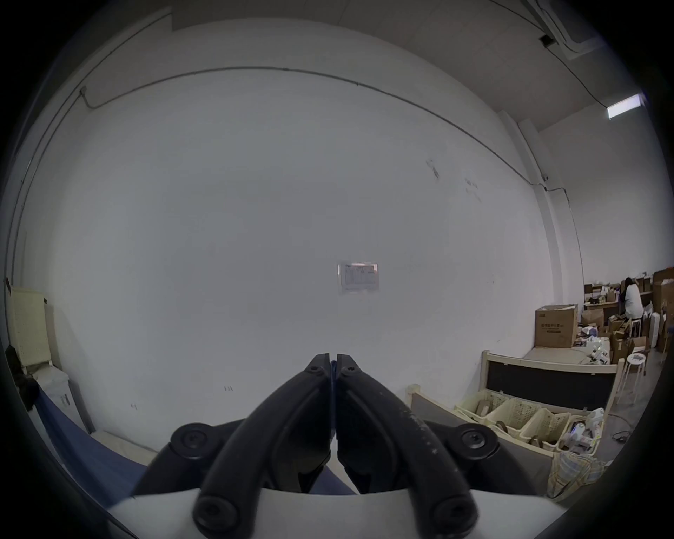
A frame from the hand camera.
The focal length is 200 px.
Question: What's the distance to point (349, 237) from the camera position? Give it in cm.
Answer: 101.5 cm

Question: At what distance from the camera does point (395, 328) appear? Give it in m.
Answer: 1.028 m

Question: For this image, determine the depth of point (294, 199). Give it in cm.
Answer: 94.8 cm

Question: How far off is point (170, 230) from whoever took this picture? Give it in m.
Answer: 0.729 m

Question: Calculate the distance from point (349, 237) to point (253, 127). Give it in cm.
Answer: 88.9 cm

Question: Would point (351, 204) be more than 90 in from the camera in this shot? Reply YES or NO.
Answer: NO

